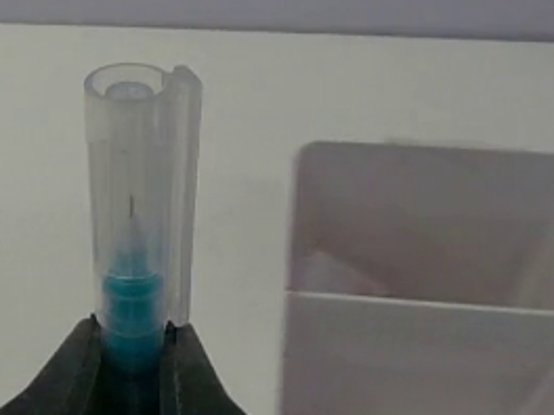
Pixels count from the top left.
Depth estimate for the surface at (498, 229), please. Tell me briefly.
Maybe 29.5 cm.

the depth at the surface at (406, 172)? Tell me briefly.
Somewhere near 28.4 cm.

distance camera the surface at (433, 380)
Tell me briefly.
29.8 cm from the camera.

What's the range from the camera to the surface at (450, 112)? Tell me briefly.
Approximately 46.9 cm.

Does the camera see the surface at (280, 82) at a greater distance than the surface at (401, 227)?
yes

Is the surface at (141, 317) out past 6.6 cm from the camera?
yes

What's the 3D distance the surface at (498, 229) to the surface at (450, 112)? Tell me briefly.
Approximately 18.5 cm.

